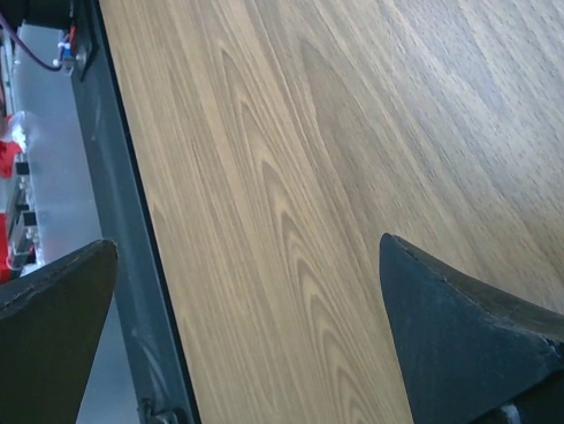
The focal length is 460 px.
Quick check: how far is the spot at (351, 394) from the spot at (25, 154) (cm)? Roughly is fine.
around 95 cm
Quick check: how far is the spot at (408, 175) from the spot at (393, 313) (cm)? Roughly is fine.
around 8 cm
Quick check: how far is the spot at (32, 43) from the spot at (479, 9) (cm)? Roughly is fine.
around 85 cm
Which of these two is further from the camera: the spot at (393, 313), the spot at (32, 43)?
the spot at (32, 43)
What's the camera-distance offset of the spot at (351, 394) beyond the spot at (479, 9) (cm)? Roughly is fine.
around 7 cm
When you look at this picture and think about how far things are from the camera, which would you say is nearer, the spot at (65, 340) or the spot at (408, 175)?
the spot at (65, 340)
In this image, is the spot at (25, 154) over 170 cm away from the camera?
nope
